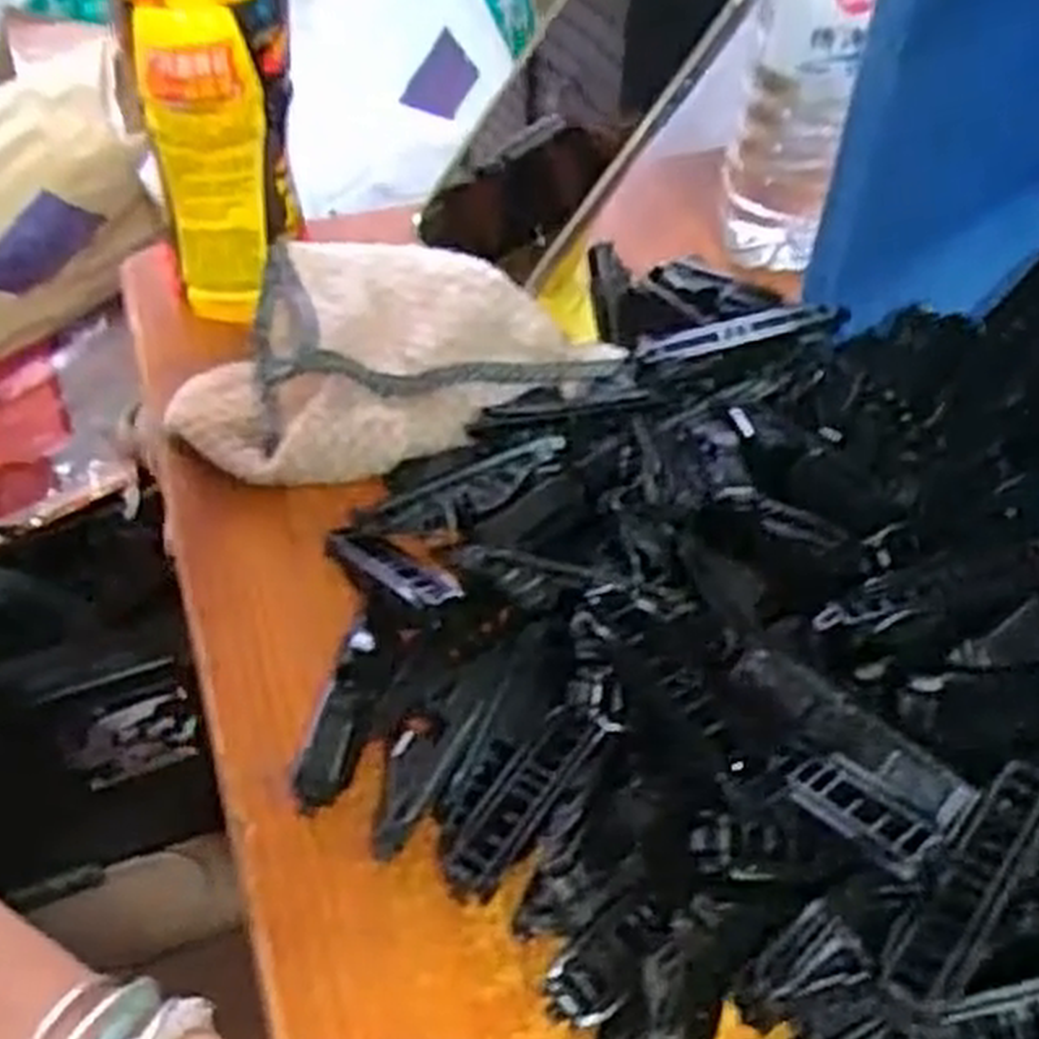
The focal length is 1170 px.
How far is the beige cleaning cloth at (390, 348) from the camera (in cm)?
48.8
